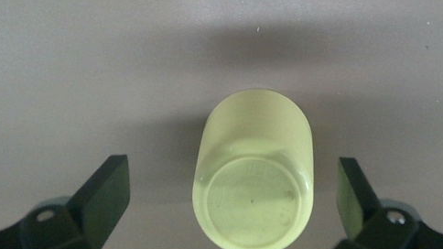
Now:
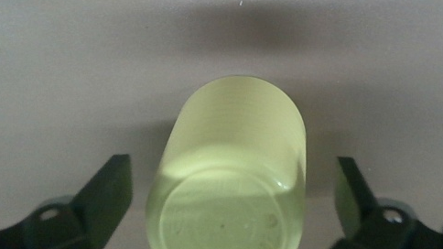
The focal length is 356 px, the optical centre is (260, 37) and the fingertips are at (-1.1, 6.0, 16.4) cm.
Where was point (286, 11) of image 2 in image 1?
[295, 35]
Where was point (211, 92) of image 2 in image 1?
[236, 102]
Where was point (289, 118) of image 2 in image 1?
[299, 122]
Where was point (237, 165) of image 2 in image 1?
[262, 154]
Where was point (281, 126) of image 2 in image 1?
[294, 128]
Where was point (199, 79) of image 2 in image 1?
[223, 92]
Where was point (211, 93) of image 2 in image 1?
[236, 103]
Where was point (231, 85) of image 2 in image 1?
[251, 96]
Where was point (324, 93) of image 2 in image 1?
[327, 103]
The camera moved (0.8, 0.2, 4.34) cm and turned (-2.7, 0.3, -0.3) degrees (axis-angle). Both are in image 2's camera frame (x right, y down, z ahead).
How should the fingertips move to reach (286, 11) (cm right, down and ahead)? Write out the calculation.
Same point in image 1: (295, 35)
Lens distortion: small
With the camera's turn undone = (295, 35) rotated by (2.7, -0.3, 0.3) degrees = (293, 18)
Parallax in x = 293 − 286 = 7 px, too small to triangulate
Estimated depth ≈ 19.9 cm
Right of the camera = (x − centre x) × depth / focal length = (286 − 260) × 19.9 / 356 = 1.5 cm
Down from the camera = (y − centre y) × depth / focal length = (11 − 37) × 19.9 / 356 = -1.5 cm
Offset = (right, down, depth) − fingertips = (1.5, -1.5, 19.9) − (-1.1, 6.0, 16.4) = (2.6, -7.5, 3.5) cm
If I closed now, would that point be between the fingertips? no
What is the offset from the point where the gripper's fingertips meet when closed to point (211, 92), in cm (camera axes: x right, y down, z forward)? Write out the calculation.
Same point in image 1: (236, 102)
Lens distortion: small
With the camera's turn undone = (236, 102) rotated by (2.7, -0.3, 0.3) degrees = (234, 85)
Parallax in x = 234 − 211 = 23 px
Pixels from centre = 234 − 260 = -26 px
Depth = (focal length × move right − pixels from centre × move ahead) / parallax = (356 × 0.8 − (-26) × 4.34) / 23 = (284.8 − (-112.84)) / 23 = 397.64 / 23 = 17.3 cm
Right of the camera = (x − centre x) × depth / focal length = (211 − 260) × 17.3 / 356 = -2.4 cm
Down from the camera = (y − centre y) × depth / focal length = (92 − 37) × 17.3 / 356 = 2.7 cm
Offset = (right, down, depth) − fingertips = (-2.4, 2.7, 17.3) − (-1.1, 6.0, 16.4) = (-1.3, -3.3, 0.9) cm
If I closed now, would that point be between the fingertips? no
